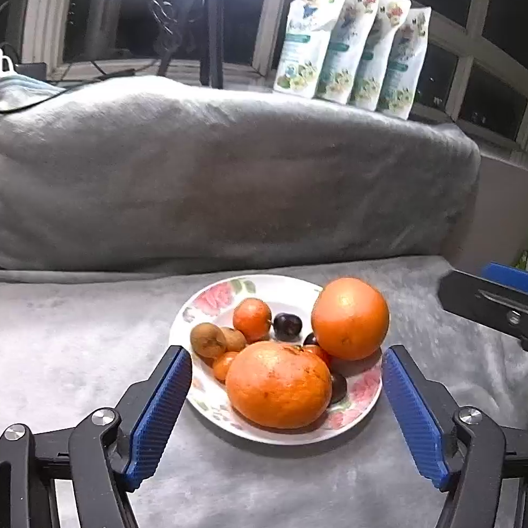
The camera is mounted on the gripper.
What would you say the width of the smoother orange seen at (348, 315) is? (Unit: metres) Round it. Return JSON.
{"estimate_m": 0.06}

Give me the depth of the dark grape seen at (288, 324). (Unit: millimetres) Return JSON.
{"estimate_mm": 296}

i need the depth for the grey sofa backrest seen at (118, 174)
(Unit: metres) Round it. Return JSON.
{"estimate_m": 0.27}

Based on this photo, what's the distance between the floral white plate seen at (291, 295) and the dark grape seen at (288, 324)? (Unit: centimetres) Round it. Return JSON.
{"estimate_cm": 4}

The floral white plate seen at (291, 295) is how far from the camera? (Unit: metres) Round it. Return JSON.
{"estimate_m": 0.33}

